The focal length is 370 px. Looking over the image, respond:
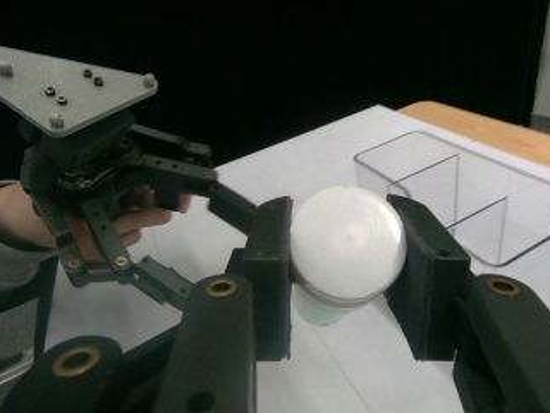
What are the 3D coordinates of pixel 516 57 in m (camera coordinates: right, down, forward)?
(0.688, -0.424, 1.004)

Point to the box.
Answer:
(473, 207)

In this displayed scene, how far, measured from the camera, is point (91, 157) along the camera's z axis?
0.225 m

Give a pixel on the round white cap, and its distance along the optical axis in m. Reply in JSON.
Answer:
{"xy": [348, 234], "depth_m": 0.085}

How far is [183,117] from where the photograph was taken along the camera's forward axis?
0.917 meters

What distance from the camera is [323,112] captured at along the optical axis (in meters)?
1.063

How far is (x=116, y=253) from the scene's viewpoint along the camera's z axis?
20.4 centimetres

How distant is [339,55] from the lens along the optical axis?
1.014m

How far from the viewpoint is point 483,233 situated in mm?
226

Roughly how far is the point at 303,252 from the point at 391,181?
0.159 meters

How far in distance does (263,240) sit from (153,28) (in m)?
0.868

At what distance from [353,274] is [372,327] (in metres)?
0.201

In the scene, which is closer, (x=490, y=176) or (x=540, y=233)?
(x=540, y=233)

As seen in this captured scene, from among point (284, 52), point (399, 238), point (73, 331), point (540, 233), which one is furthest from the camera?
point (284, 52)

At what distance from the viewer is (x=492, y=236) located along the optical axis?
0.231m

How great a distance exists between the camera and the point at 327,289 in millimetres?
82

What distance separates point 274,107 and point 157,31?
328 mm

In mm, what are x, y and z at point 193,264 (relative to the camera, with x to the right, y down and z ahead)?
(-80, 57, 378)

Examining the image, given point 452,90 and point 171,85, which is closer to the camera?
point 171,85
